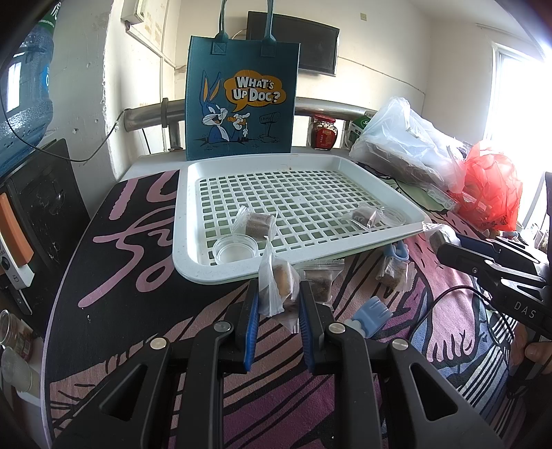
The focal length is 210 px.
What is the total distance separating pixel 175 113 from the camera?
0.423 m

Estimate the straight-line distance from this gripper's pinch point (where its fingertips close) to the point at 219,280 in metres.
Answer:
0.042

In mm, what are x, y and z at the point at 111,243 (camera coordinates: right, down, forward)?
(-200, 14, 198)

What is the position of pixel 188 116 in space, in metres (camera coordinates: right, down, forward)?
(-0.191, -0.249, 0.380)

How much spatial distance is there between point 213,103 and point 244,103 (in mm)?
71

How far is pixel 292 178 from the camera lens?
0.347 metres

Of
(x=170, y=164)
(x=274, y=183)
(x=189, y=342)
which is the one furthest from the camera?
(x=170, y=164)

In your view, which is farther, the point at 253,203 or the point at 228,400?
the point at 253,203

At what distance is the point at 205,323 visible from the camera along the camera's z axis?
0.148 metres

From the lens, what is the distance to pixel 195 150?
1.403ft

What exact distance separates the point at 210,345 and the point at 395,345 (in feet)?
0.221

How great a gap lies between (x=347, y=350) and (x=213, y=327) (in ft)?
0.167

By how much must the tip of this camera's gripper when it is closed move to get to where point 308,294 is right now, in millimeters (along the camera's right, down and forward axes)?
(15, -4, -30)

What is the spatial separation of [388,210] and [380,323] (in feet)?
0.681

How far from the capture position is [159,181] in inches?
12.80

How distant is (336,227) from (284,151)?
32.1cm

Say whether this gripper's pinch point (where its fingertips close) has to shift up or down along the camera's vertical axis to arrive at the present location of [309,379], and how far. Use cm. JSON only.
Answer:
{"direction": "down", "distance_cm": 6.7}

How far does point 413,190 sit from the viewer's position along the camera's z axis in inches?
15.86

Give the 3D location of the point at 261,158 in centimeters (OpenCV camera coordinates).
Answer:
(-2.7, -12.9, 35.4)

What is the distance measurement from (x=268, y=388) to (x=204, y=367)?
0.087 m

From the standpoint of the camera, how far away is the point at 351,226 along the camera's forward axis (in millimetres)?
249

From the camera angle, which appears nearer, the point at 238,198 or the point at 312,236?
the point at 312,236

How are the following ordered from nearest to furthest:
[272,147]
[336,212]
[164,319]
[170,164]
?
[164,319] → [336,212] → [170,164] → [272,147]

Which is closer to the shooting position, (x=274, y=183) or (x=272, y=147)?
(x=274, y=183)

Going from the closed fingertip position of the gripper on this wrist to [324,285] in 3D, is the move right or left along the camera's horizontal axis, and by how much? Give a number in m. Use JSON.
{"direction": "right", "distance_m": 0.037}

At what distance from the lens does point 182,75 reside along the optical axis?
1054 millimetres

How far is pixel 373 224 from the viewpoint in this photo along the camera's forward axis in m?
0.250
